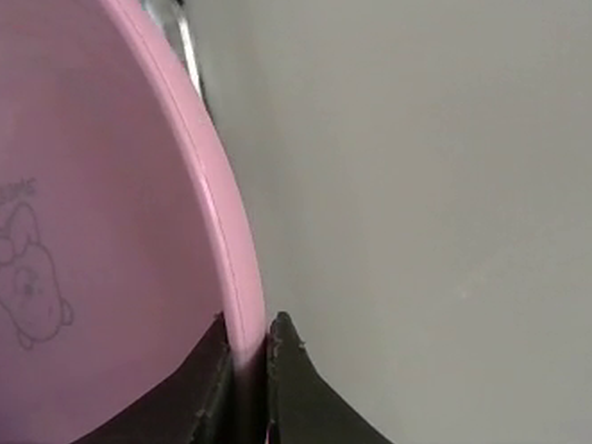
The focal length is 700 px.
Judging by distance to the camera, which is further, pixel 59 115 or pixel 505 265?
pixel 505 265

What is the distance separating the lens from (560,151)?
15.62 inches

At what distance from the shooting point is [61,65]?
183 mm

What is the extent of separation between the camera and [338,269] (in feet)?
1.683

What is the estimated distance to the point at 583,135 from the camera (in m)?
0.387

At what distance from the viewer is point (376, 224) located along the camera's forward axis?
0.483 m

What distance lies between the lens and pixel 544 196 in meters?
0.408

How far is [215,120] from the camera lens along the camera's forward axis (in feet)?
1.817

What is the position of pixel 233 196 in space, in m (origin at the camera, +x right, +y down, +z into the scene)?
(-0.011, -0.005, 0.128)

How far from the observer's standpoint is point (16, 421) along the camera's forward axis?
0.708 ft

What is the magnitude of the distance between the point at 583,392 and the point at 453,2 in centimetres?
24.4

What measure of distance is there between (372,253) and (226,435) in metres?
0.392

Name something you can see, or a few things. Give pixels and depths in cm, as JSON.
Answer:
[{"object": "pink plate", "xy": [0, 169], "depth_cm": 20.7}]

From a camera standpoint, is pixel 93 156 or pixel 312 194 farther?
pixel 312 194

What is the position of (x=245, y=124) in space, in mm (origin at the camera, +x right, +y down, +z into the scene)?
(-38, -73, 536)

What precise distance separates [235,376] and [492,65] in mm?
340

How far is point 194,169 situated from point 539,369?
368 millimetres

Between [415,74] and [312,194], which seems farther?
[312,194]
